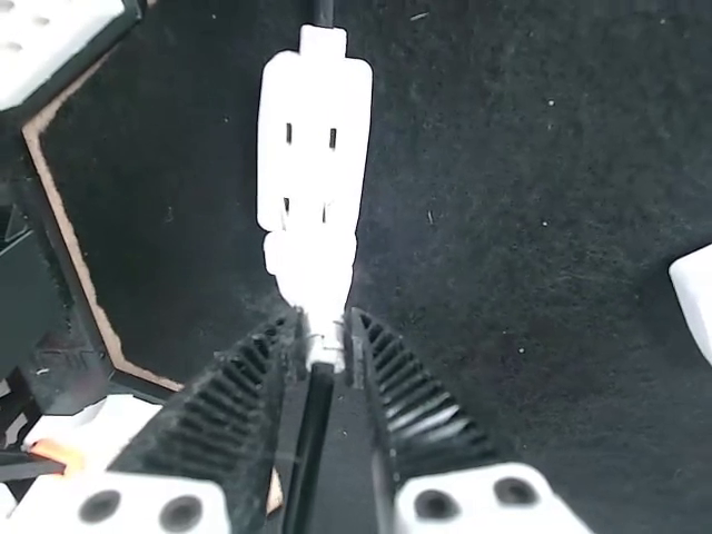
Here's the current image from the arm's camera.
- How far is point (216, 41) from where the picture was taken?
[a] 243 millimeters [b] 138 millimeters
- b
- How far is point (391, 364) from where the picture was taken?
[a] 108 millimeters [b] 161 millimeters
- a
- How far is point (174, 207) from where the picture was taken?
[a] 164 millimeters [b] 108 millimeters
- a
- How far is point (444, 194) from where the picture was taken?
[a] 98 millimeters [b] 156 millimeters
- b
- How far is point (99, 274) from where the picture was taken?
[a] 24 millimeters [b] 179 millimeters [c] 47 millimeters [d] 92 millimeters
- b
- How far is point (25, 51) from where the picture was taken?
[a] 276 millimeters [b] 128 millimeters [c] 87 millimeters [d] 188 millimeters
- b
